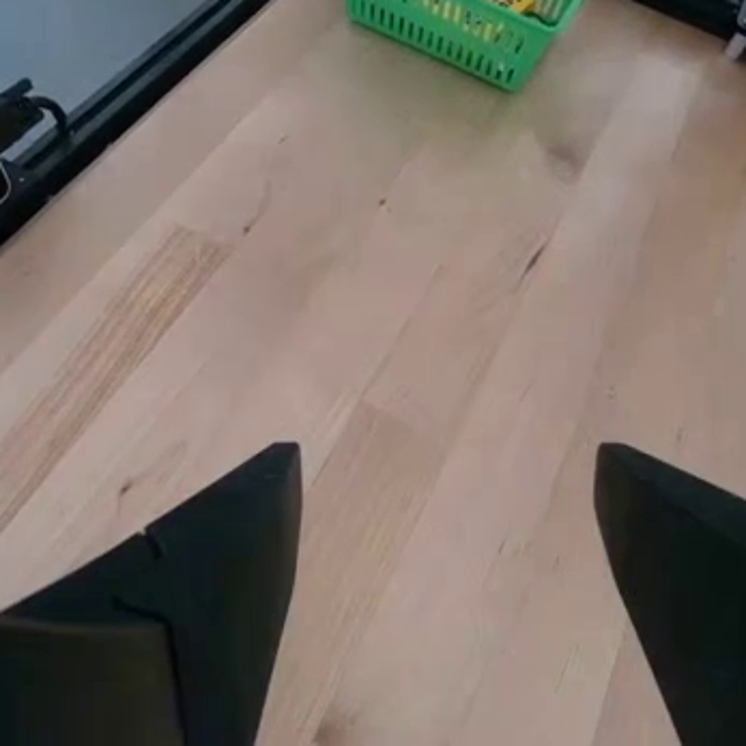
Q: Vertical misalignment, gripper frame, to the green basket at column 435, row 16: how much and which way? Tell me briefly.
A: 10.0 centimeters up.
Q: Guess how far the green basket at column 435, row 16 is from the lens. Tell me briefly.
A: Maybe 43.0 centimeters.
